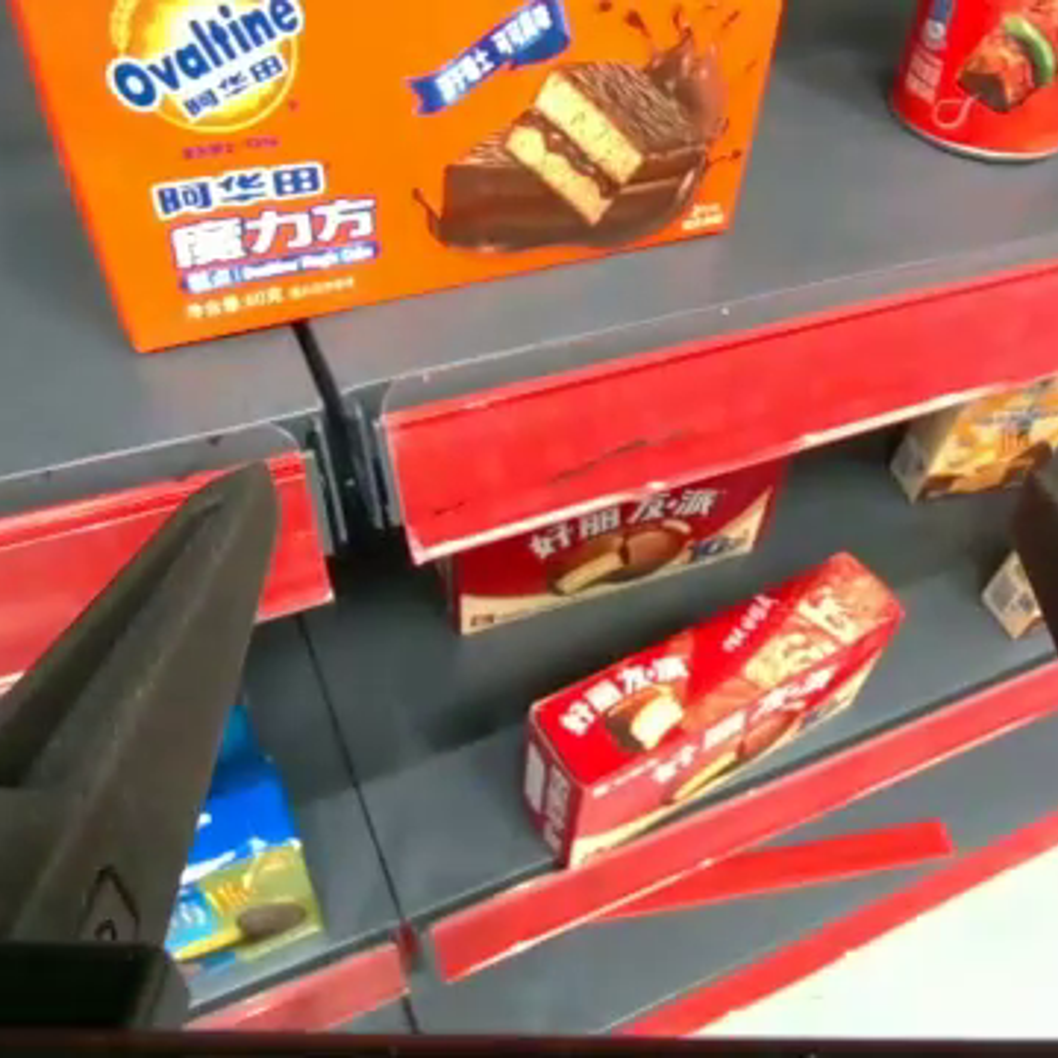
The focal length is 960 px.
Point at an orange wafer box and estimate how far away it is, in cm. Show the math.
Position in the image: (395, 148)
Edges: (69, 176), (742, 176)
Size in pixels = 742 - 69 = 673 px
Actual size ≈ 17.5 cm
Distance from the camera = focal length * actual size / size in pixels = 960 * 17.5 / 673 = 25.0 cm
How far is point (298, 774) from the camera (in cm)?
61.9
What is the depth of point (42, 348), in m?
0.241
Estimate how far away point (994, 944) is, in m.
1.151
